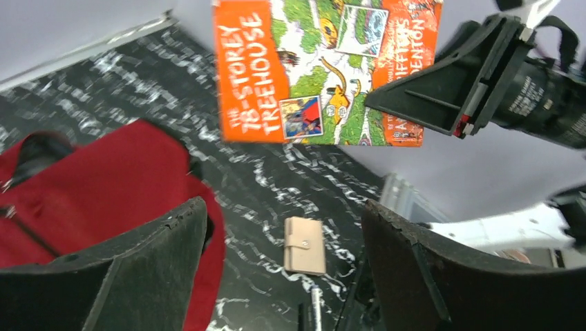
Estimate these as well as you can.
[request] The beige wallet located at (305,244) — how far ahead of the fingertips along the approach axis?
[reply] 17.0 cm
[request] Would you say the beige wallet located at (305,244) is left or right of the gripper?
[reply] right
